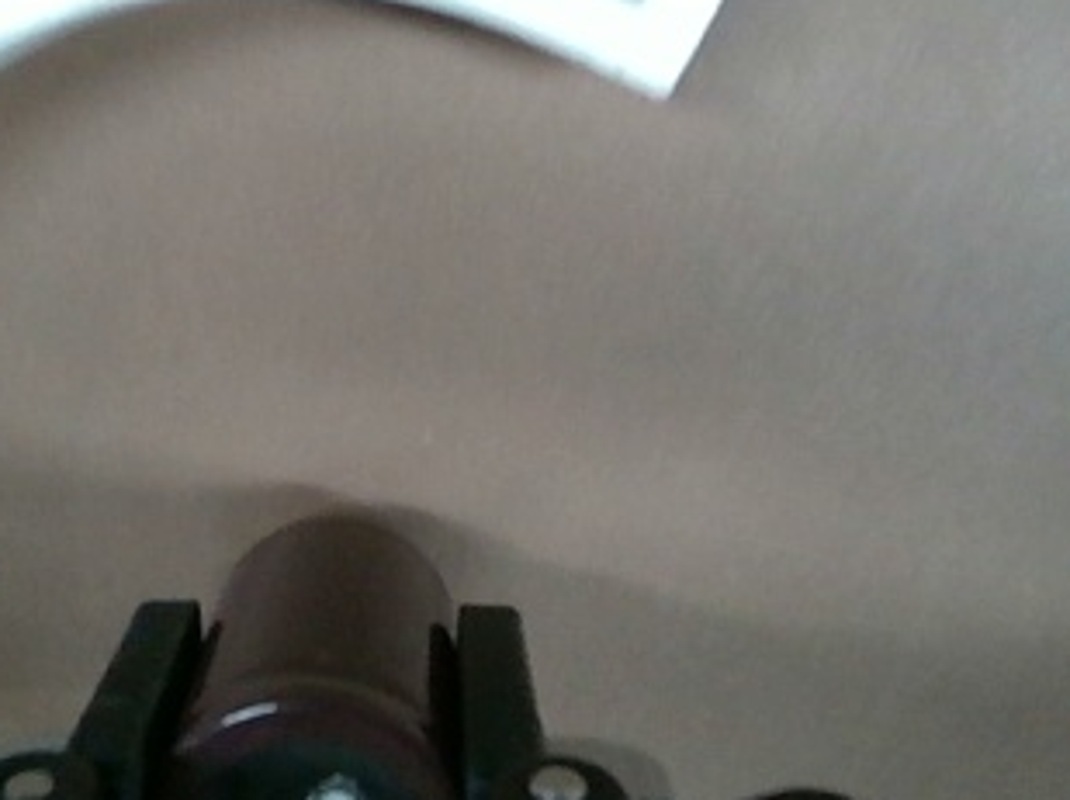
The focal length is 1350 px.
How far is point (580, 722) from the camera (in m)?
0.177
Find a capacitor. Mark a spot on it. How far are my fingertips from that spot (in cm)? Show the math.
Where the fingertips would meet: pixel (324, 733), depth ≈ 16.4 cm
Capacitor: pixel (309, 791), depth ≈ 12.9 cm
Ahead = object depth − fingertip depth = 12.9 − 16.4 = -3.5 cm
Right of the fingertips ≈ 0.1 cm
Down from the fingertips ≈ -0.8 cm
Straight-line distance = √(ahead² + right² + down²) = √((-3.5)² + 0.1² + (-0.8)²) = 3.6 cm
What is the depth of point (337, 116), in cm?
16.4
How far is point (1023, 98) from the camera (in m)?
0.168
